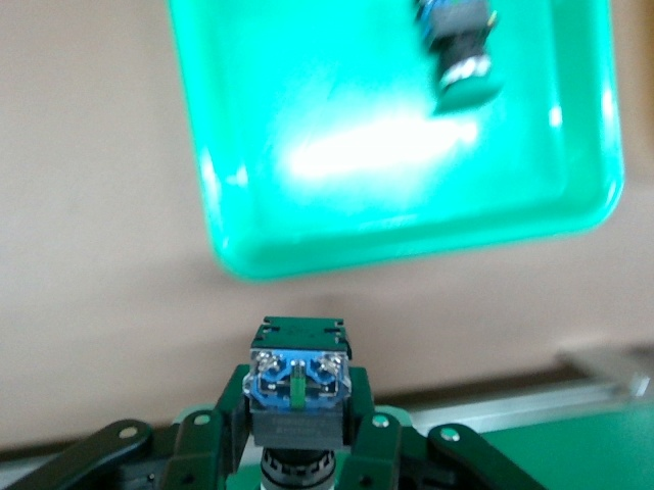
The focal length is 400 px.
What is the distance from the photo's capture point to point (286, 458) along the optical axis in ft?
0.458

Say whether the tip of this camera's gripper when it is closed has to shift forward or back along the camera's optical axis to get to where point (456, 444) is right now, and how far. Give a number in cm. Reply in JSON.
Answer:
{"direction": "back", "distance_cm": 6.0}

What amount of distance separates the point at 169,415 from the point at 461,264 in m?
0.233

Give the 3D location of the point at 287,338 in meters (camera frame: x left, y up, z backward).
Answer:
(0.015, -0.033, -0.140)

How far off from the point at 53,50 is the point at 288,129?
0.543 feet

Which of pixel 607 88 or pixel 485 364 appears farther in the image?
pixel 485 364

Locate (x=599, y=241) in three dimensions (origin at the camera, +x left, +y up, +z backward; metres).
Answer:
(-0.179, 0.004, -0.261)

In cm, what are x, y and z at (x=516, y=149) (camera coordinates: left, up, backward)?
(-12.2, 6.3, -25.6)

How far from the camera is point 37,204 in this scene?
272 millimetres

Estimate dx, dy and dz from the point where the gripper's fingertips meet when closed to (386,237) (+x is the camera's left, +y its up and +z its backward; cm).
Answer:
(-4.7, 6.6, -9.1)

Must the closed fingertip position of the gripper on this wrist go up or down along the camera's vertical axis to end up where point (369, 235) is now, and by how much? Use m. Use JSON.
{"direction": "up", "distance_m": 0.067}

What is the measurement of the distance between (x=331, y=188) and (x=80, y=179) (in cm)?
17.3

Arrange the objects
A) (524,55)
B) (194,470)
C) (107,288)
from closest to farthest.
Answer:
(194,470), (524,55), (107,288)

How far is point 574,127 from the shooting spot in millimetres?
248

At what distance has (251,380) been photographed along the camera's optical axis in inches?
5.28

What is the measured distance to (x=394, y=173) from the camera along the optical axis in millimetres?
261

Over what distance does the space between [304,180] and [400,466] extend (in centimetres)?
19.4

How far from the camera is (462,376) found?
0.893 feet

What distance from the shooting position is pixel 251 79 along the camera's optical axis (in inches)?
10.15

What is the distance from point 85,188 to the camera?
0.269 metres

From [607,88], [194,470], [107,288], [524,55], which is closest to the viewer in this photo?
[194,470]

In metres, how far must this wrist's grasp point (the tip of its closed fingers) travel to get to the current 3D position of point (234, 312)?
0.124

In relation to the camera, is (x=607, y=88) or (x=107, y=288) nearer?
(x=607, y=88)

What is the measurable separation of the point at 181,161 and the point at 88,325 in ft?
0.442

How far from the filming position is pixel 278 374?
0.133m

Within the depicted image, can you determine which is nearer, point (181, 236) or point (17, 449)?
point (181, 236)

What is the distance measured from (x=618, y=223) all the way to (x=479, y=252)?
0.306 ft
